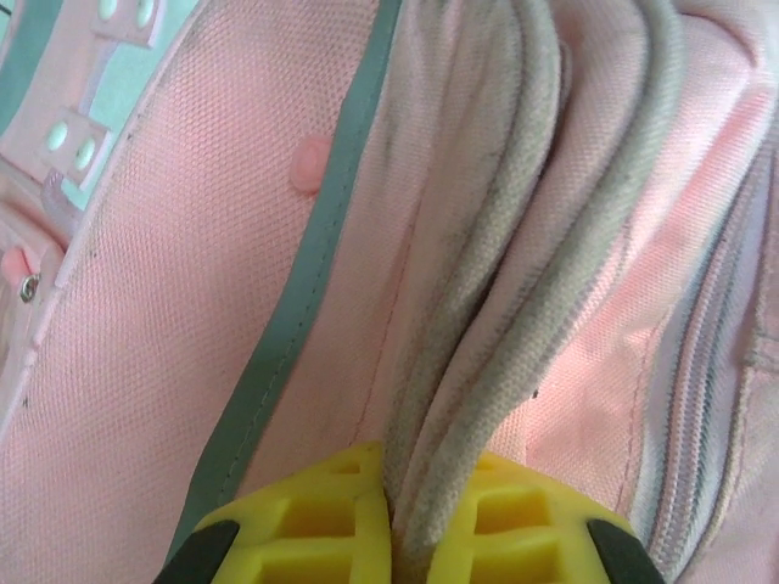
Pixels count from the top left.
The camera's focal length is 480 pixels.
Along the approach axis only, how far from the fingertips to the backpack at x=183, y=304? About 1.5 inches
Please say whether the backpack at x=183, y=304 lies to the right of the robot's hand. No
